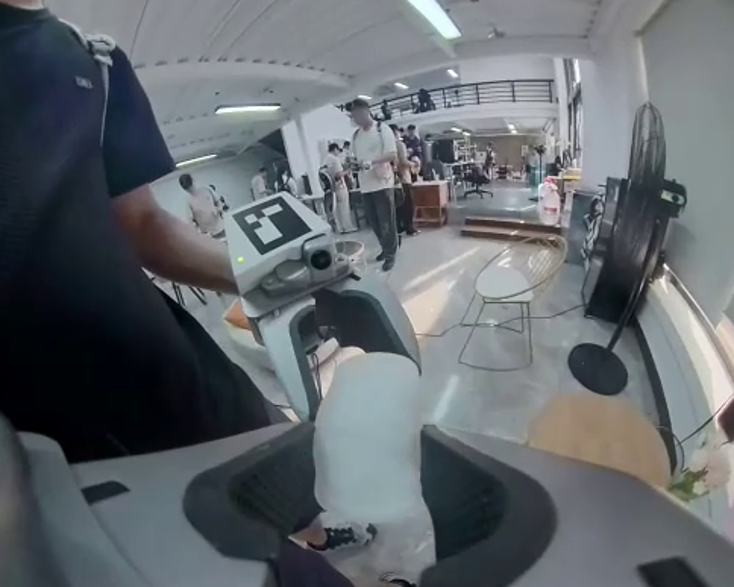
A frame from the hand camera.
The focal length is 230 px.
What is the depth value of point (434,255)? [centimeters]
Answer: Depth: 286.6 centimeters.
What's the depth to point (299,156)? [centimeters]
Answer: 523.1 centimeters from the camera.
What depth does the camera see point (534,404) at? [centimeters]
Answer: Approximately 98.8 centimeters.
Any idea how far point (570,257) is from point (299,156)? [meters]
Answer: 5.884 meters
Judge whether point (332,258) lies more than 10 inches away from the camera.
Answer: No.
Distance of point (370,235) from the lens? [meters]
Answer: Maybe 4.056 meters.
